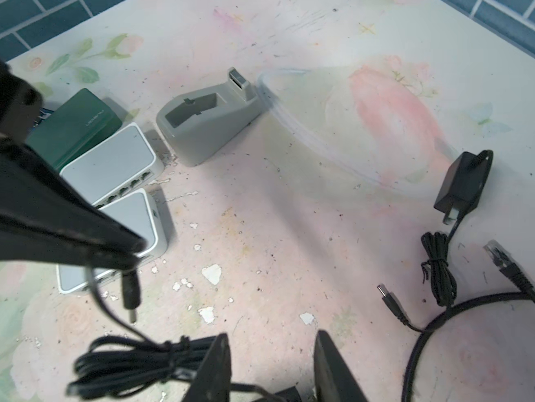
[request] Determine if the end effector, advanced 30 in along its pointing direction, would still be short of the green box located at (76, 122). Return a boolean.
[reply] False
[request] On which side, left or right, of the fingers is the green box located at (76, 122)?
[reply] Left.
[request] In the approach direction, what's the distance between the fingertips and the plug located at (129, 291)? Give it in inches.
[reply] 1.3 in.
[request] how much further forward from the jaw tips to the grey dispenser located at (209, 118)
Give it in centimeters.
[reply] 24.2 cm.
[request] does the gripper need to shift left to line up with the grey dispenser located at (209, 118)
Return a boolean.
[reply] True
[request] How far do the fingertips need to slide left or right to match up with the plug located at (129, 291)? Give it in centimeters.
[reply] 6.3 cm left.
